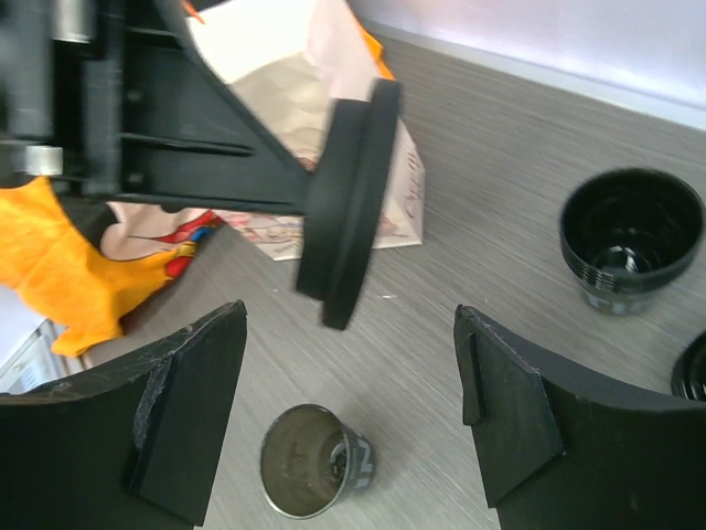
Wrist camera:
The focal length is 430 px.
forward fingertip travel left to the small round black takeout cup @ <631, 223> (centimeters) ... 17
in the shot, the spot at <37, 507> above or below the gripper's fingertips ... below
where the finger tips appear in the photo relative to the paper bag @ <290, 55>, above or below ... below
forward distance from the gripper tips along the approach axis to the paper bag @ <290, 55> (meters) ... 0.22
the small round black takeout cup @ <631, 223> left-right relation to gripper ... right
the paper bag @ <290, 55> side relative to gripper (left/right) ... left
